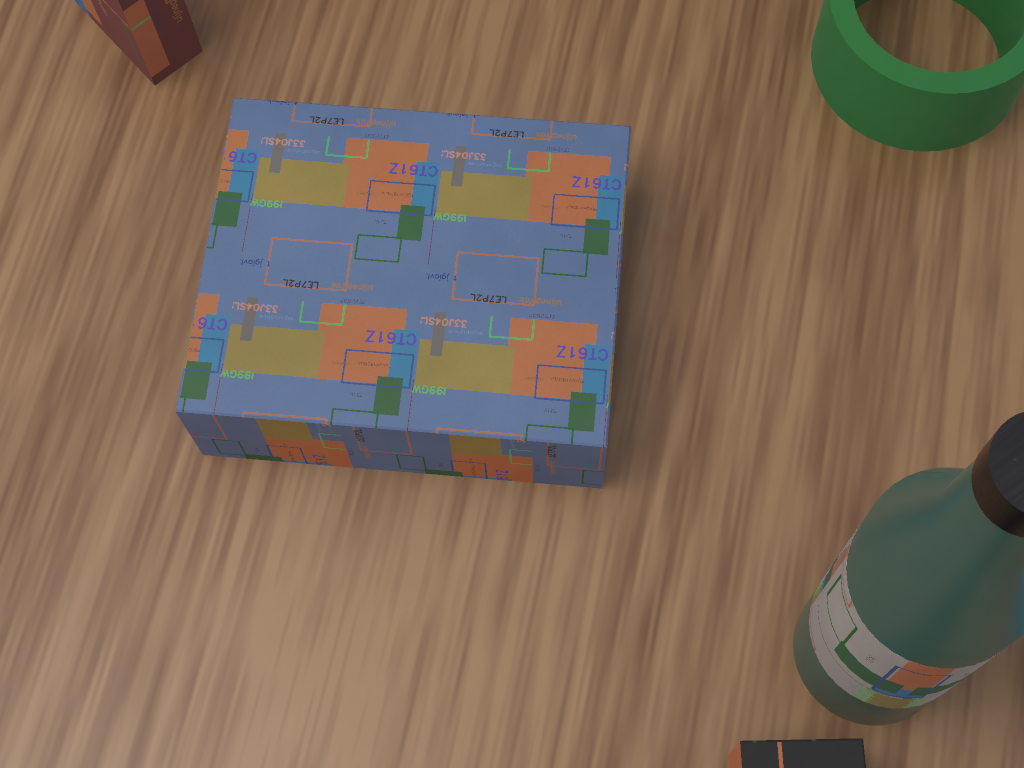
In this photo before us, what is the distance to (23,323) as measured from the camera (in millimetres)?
666

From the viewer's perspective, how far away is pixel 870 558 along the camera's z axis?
473 millimetres

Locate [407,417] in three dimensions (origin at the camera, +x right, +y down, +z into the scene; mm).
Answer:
(-40, 13, 589)

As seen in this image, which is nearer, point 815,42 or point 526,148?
point 526,148

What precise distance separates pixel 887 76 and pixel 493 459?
23.4cm

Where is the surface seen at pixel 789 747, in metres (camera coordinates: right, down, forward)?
(0.101, 0.132, 0.555)

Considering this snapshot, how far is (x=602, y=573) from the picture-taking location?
2.034 feet

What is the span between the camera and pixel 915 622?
46.4 cm

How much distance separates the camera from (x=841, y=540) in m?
0.623

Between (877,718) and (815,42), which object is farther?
(815,42)

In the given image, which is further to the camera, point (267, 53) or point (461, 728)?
point (267, 53)

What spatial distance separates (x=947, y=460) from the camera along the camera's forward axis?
63.5 cm

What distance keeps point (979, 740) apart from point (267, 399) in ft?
1.003

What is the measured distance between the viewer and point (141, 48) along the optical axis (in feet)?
2.233

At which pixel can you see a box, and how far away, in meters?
(410, 293), 0.608 meters

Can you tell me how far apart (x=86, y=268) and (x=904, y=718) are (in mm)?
393

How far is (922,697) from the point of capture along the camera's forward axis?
539 mm

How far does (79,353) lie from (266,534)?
11.8 centimetres
